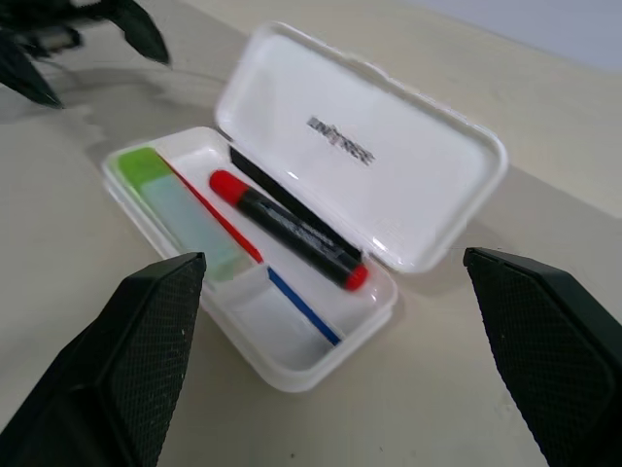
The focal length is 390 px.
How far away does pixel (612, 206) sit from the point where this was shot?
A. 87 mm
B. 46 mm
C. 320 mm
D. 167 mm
C.
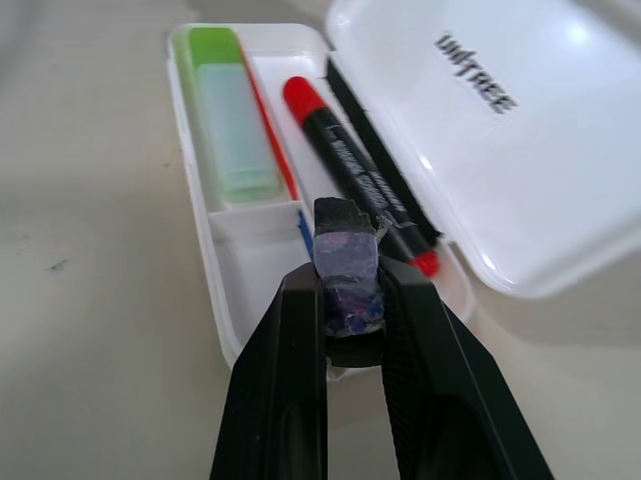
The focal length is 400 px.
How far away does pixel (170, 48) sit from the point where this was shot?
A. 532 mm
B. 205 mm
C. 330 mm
B.
